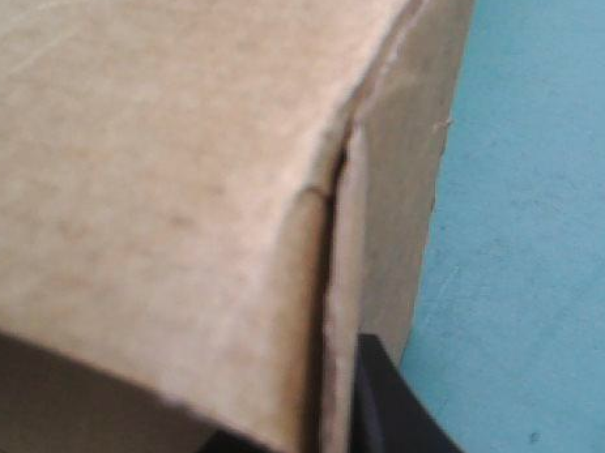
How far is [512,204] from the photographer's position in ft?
0.87

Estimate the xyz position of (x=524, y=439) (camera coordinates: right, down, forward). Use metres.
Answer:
(0.078, 0.075, 0.227)

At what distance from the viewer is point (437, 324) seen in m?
0.25

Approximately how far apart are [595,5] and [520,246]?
0.13m

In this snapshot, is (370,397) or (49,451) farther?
(49,451)

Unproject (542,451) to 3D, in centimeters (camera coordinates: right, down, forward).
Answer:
(8.4, 7.8, 22.5)

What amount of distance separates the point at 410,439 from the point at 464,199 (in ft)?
0.64

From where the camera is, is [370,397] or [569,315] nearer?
[370,397]

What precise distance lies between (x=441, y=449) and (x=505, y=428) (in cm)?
16.4

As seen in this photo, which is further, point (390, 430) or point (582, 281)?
point (582, 281)

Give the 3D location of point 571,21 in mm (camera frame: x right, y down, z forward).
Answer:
(126, -96, 299)

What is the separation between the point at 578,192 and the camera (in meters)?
0.26

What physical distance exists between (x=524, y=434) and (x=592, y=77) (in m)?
0.16

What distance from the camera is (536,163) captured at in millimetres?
271

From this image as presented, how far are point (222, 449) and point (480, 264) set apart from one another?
191 mm

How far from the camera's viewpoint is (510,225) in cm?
26.1

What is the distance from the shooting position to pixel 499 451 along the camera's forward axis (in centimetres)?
22.7

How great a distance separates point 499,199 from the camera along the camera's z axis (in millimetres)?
266

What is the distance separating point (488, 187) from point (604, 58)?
0.09 meters

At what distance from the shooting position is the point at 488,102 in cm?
28.6

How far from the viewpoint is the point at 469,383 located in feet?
0.78
